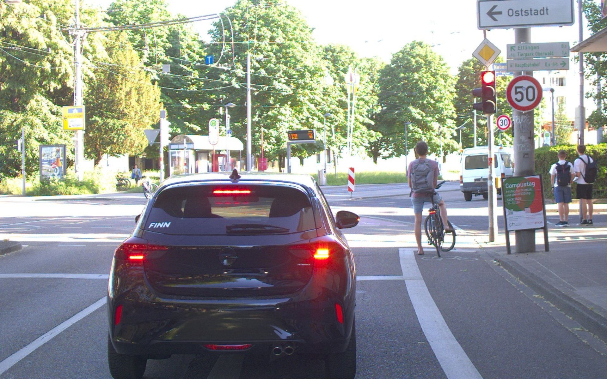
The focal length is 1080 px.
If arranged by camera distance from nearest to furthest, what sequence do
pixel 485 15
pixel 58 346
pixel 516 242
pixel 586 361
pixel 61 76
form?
pixel 586 361 → pixel 58 346 → pixel 485 15 → pixel 516 242 → pixel 61 76

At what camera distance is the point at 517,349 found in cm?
887

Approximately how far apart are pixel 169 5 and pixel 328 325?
71.8 meters

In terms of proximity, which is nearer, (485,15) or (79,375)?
(79,375)

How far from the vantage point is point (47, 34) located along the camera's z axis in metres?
58.0

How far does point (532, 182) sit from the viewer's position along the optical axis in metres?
38.7

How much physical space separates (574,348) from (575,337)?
664 mm

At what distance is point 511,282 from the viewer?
13.9 meters

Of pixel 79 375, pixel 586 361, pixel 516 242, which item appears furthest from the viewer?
pixel 516 242

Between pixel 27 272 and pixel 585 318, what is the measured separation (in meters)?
7.96

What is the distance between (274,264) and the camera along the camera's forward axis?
273 inches

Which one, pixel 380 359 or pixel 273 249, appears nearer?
pixel 273 249

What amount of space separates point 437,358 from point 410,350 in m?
0.43

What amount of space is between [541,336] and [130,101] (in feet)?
179

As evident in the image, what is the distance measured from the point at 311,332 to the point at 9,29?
5520 cm

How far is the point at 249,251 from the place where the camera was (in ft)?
22.7

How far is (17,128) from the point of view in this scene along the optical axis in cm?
6012

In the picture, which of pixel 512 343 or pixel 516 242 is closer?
pixel 512 343

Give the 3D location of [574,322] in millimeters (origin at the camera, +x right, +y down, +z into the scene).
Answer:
(2636, 1315, 10443)

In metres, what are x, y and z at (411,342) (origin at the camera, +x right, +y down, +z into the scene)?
(0.94, 1.34, 9.28)

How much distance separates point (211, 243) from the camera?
276 inches

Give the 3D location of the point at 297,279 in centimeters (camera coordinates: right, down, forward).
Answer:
(-3, 61, 699)

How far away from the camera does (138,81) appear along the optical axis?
206ft
